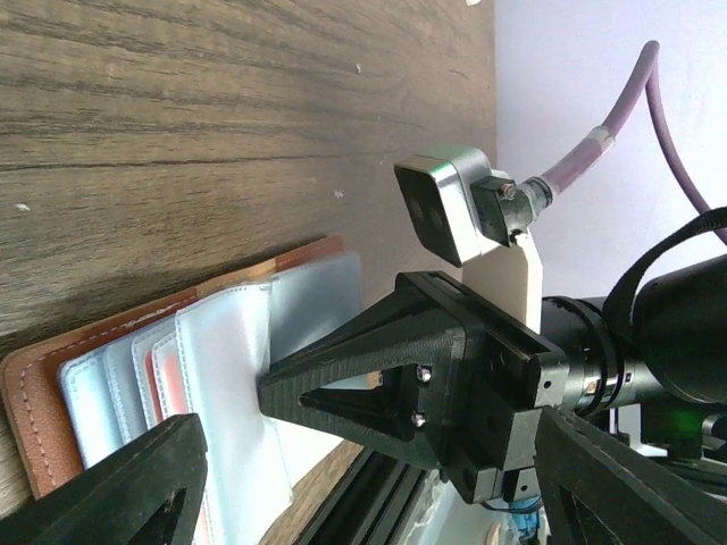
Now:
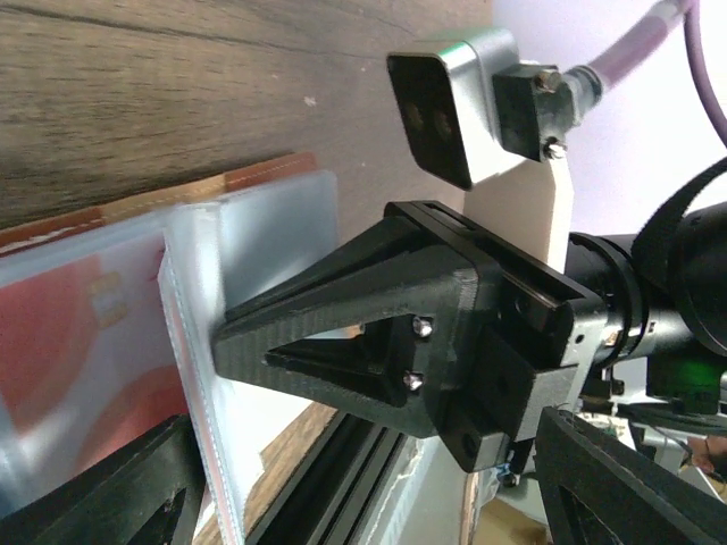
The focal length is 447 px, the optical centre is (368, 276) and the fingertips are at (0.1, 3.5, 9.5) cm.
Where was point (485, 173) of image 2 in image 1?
[471, 254]
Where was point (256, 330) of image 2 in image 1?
[293, 377]
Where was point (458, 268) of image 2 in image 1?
[449, 327]
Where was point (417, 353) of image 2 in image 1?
[420, 395]
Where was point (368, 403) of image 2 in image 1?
[382, 438]
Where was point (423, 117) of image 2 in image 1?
[422, 212]
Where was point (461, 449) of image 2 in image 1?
[462, 482]
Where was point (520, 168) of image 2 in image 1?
[498, 250]
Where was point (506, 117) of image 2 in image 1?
[482, 214]
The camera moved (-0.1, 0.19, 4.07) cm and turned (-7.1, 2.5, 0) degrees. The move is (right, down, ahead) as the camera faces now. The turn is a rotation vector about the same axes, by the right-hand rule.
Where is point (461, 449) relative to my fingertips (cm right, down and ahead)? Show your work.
Same point in image 1: (462, 482)
Lens distortion: small
With the camera's turn undone = (462, 482) rotated by (7.1, -2.5, 0) degrees = (438, 417)
Shift in y = 417 - 449 = -32 px
Pixels from centre = 417 - 276 = 141 px
Depth = (focal length · move down - pixels from centre · move ahead) / shift = (447 · 0.19 - 141 · 4.07) / (-32) = (84.93 - 573.87) / (-32) = -488.94 / (-32) = 15.3 cm
Right of the camera = (x - centre x) · depth / focal length = (461 - 368) · 15.3 / 447 = 3.2 cm
Down from the camera = (y - centre y) · depth / focal length = (449 - 276) · 15.3 / 447 = 5.9 cm
From the fingertips = (right, down, depth) - fingertips = (3.2, 5.9, 15.3) - (0.1, 3.5, 9.5) = (3.1, 2.4, 5.8) cm
Between the fingers? no
